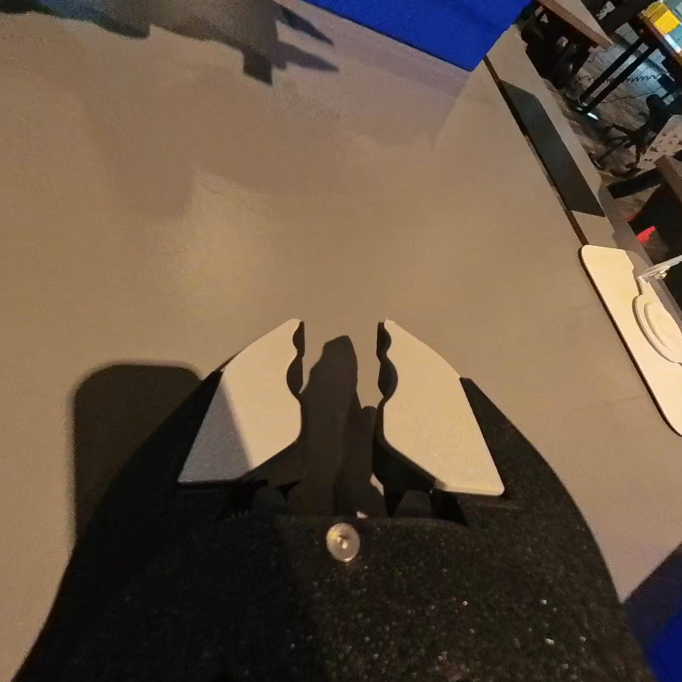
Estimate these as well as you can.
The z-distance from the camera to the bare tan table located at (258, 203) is 19 cm.
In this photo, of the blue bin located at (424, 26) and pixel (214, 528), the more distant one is the blue bin located at (424, 26).
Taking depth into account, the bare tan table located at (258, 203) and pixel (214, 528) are 19 cm apart.
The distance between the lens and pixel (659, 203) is 121 cm.
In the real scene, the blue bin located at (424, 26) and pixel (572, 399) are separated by 45 cm, point to point.
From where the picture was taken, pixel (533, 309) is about 27 cm away.
